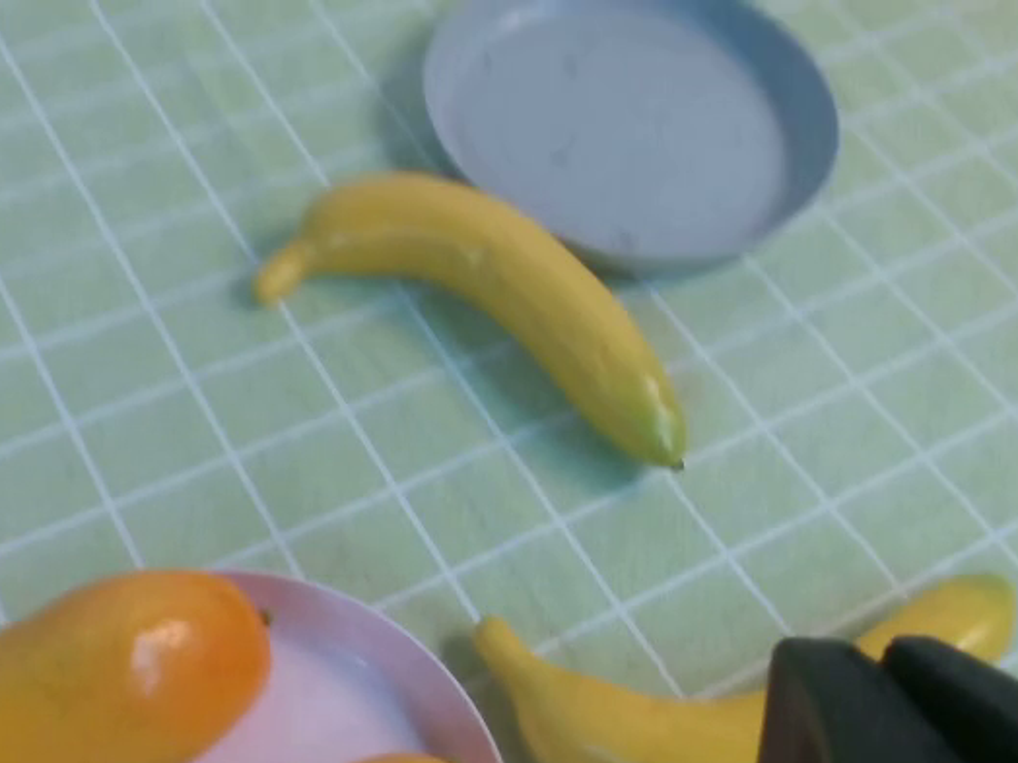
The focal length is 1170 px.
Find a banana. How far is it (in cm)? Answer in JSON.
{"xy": [410, 224], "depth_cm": 44.5}
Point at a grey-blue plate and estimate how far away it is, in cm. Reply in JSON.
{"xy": [661, 131], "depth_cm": 52.3}
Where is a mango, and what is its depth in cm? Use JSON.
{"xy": [103, 690], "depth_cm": 31.5}
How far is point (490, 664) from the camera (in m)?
0.38
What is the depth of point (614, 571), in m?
0.41
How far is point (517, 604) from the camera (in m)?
0.40
